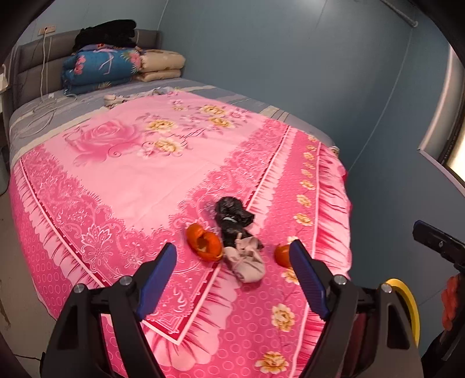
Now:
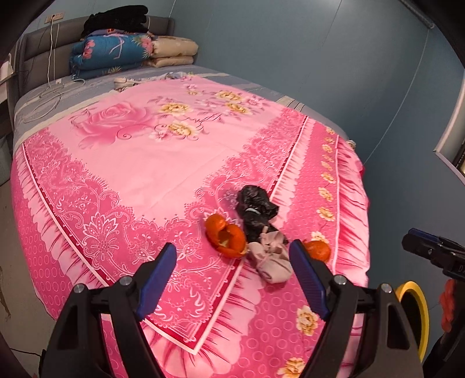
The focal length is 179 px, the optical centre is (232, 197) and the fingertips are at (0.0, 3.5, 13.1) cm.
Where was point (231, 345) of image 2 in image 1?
[210, 337]
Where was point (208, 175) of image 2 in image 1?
[190, 189]
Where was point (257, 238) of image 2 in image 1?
[233, 244]
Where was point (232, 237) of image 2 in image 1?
[208, 243]
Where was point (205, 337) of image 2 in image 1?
[186, 330]
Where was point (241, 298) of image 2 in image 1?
[219, 296]
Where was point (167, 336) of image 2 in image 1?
[154, 329]
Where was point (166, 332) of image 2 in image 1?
[153, 325]
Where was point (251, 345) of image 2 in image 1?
[229, 338]
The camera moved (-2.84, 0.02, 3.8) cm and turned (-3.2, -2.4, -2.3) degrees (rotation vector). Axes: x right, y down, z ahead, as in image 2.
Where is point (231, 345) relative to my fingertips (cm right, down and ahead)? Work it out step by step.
In image 1: (210, 337)
Lens distortion: too large to triangulate
Depth by eye ≈ 16.5 cm
Right of the camera ≈ -0.1 cm
Down from the camera ≈ 18.1 cm
From the fingertips = (right, down, depth) − fingertips = (-0.1, 18.1, 16.5) − (0.0, 3.5, 13.1) = (-0.1, 14.6, 3.4) cm
Would closing now pinch that exact spot? no
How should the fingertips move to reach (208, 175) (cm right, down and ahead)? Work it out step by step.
In image 1: (190, 189)
Lens distortion: small
With the camera's turn undone = (190, 189) rotated by (3.2, 2.4, 2.3) degrees = (198, 178)
Shift in x = 198 − 208 = -10 px
Pixels from centre = 198 − 232 = -34 px
Depth = (focal length × move right − pixels from centre × move ahead) ÷ shift = (179 × (-2.84) − (-34) × 3.8) ÷ (-10) = (-508.36 − (-129.2)) ÷ (-10) = -379.16 ÷ (-10) = 37.9 cm
Right of the camera = (x − centre x) × depth ÷ focal length = (208 − 232) × 37.9 ÷ 179 = -5.1 cm
Down from the camera = (y − centre y) × depth ÷ focal length = (175 − 197) × 37.9 ÷ 179 = -4.7 cm
From the fingertips = (right, down, depth) − fingertips = (-5.1, -4.7, 37.9) − (0.0, 3.5, 13.1) = (-5.1, -8.2, 24.8) cm
Would closing now pinch that exact spot? no
